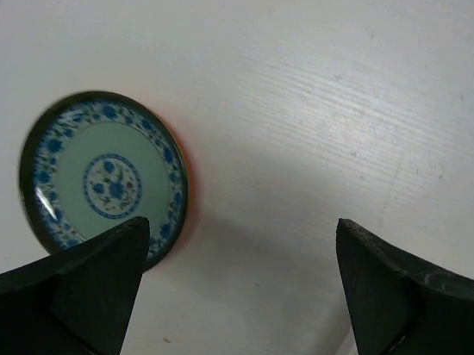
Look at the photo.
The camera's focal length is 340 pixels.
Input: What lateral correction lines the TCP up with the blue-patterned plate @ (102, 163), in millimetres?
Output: left by 119 mm
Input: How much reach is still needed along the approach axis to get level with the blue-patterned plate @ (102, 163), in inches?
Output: 4.2 in
